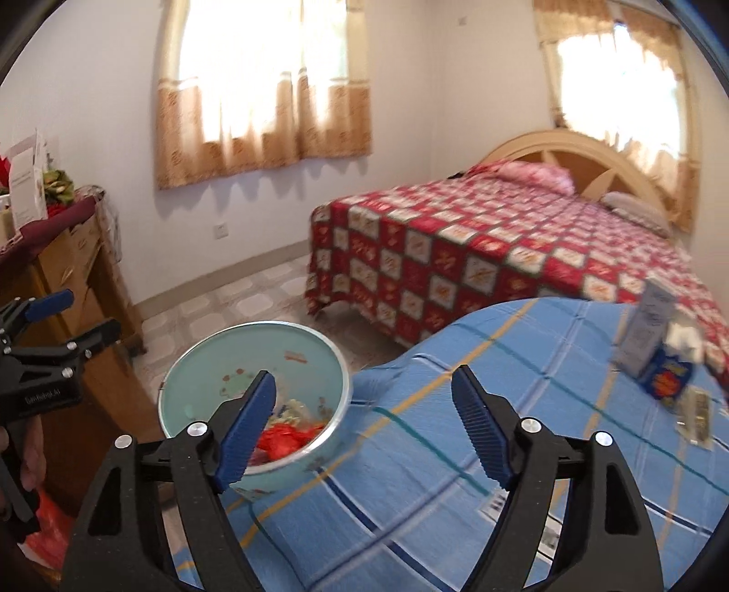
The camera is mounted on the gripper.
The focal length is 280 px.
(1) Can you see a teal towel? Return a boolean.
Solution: false
(2) At which pixel can you see a blue checked cover, and how far away, in metres? Write "n/a" for anything that's not in the picture.
Solution: (523, 364), 0.272 m
